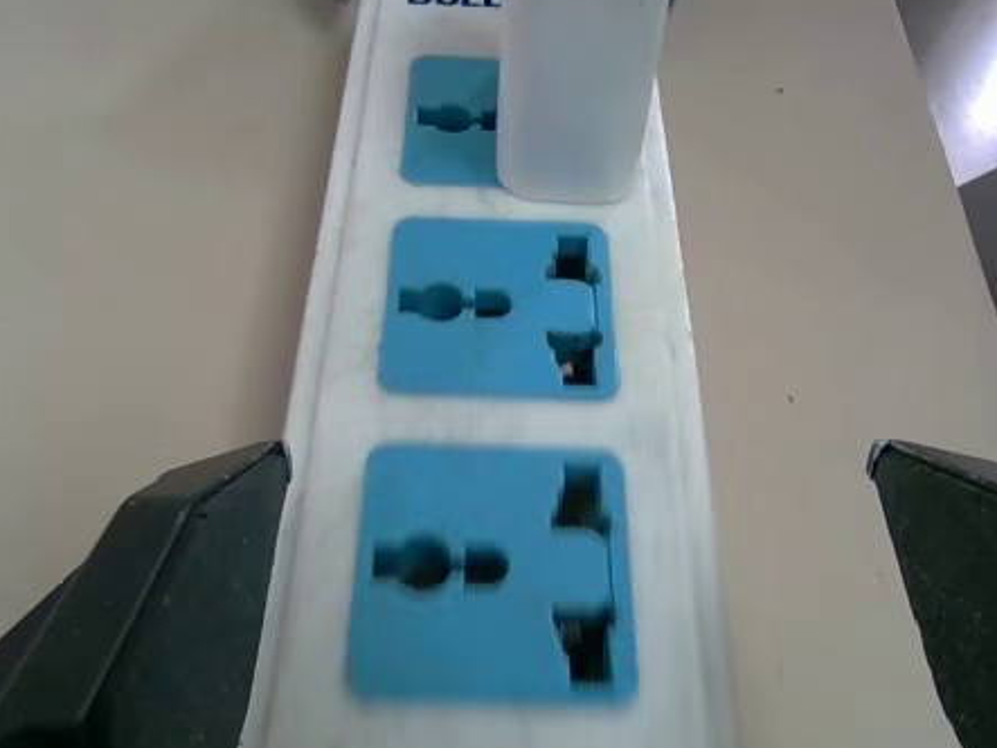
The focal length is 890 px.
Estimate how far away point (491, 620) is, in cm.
10.3
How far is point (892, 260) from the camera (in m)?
0.18
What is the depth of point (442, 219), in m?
0.14
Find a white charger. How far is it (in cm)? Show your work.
Pixel: (590, 21)
Edge pixels: (502, 29), (662, 33)
Apparent span = sqrt((662 - 502)^2 + (33 - 29)^2) = 160 px
Actual span: about 2.1 cm
Distance from the camera = focal length * actual span / apparent span = 890 * 2.1 / 160 = 11.7 cm
